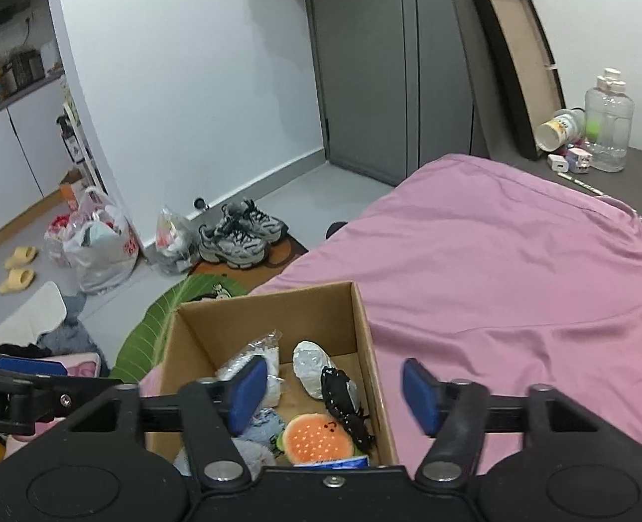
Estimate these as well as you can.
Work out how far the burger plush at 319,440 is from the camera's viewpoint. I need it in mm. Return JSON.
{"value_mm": 258}

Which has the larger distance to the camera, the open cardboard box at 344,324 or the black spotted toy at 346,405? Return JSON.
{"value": "open cardboard box"}

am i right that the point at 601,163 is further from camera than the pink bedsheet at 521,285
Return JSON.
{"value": true}

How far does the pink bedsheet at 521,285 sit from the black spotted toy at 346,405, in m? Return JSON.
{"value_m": 0.25}

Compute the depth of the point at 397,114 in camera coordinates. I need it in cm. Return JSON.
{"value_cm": 131}

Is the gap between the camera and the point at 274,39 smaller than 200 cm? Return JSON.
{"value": true}

